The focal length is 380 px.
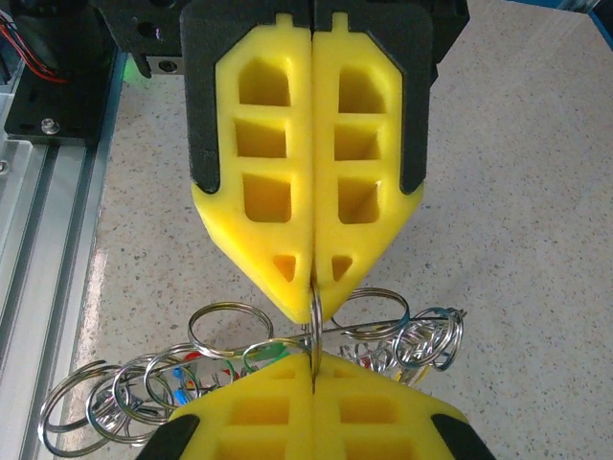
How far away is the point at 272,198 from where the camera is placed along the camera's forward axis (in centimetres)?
8.4

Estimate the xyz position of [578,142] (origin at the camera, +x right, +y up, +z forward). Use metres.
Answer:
(0.341, 0.115, 0.468)

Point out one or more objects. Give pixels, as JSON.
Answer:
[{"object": "thin keyring wire", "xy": [402, 329]}]

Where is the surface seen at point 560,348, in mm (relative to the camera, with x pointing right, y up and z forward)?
(224, -102, 329)

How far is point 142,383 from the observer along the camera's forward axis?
23.9 cm

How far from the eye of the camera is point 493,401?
11.64 inches

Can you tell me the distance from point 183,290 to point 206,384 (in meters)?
0.07

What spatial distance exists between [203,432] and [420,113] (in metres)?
0.07

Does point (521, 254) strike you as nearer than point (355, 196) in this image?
No

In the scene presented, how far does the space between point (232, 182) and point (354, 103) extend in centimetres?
3.5

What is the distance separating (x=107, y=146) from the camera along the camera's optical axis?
0.33m

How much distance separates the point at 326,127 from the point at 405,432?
59 mm

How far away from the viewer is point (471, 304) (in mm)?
331

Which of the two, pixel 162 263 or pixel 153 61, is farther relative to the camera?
pixel 162 263

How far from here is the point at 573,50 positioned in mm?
570

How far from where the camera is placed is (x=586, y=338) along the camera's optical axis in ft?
1.11

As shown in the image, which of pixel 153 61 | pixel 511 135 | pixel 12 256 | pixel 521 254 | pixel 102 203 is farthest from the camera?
pixel 511 135

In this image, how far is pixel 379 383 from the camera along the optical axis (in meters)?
0.07
